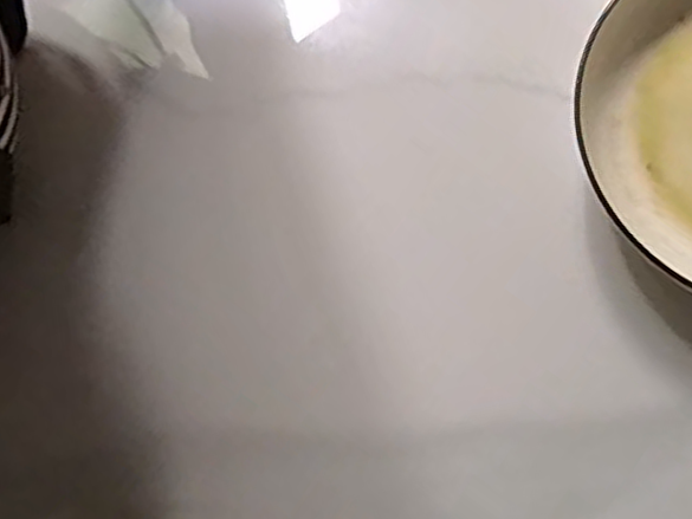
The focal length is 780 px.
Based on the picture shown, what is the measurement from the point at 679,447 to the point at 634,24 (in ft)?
0.710

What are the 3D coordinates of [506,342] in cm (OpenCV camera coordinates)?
(8.1, 4.2, 38.6)

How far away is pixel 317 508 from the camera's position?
386 mm

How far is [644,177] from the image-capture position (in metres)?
0.370

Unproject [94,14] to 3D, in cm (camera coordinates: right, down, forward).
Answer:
(-13.5, -13.9, 48.5)

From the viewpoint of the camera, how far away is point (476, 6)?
1.412 ft

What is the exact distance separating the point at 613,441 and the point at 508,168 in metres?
0.149

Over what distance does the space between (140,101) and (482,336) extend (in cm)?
22.6

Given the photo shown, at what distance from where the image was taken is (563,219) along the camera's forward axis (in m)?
0.386

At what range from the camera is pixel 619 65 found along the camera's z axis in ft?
1.263

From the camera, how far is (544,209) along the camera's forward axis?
15.42 inches

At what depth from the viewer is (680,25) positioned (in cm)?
38.8

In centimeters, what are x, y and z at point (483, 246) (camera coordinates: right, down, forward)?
(7.3, -0.7, 40.4)

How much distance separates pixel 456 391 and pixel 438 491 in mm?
47

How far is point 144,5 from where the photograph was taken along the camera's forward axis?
0.486 m

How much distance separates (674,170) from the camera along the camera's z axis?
1.208ft
